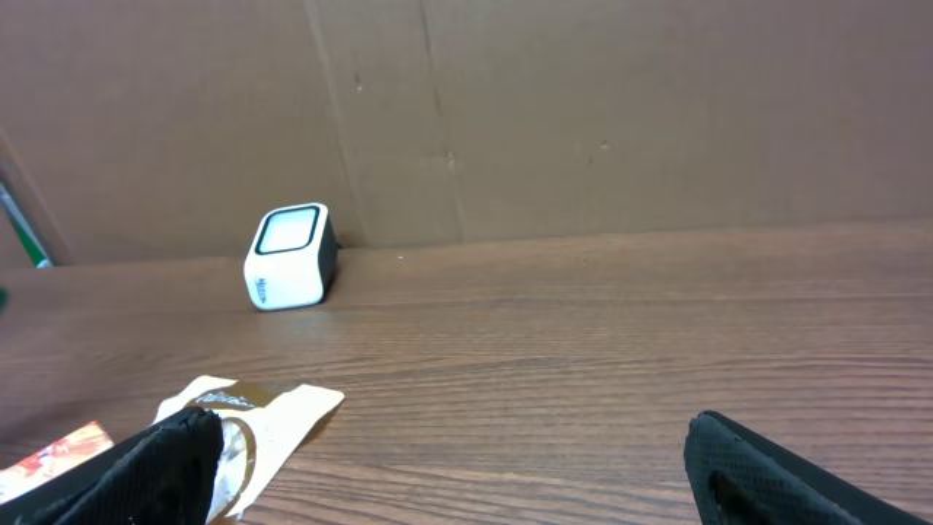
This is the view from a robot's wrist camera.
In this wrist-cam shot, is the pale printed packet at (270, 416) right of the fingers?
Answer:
Nope
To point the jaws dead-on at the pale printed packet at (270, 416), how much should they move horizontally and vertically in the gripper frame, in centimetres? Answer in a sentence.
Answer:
The sideways and vertical offset from the gripper's axis to the pale printed packet at (270, 416) is 16cm to the left and 21cm down.
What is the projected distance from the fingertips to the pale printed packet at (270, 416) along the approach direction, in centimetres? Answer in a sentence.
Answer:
Moving straight along its axis, the tool tip reaches the level of the pale printed packet at (270, 416) after 23cm.
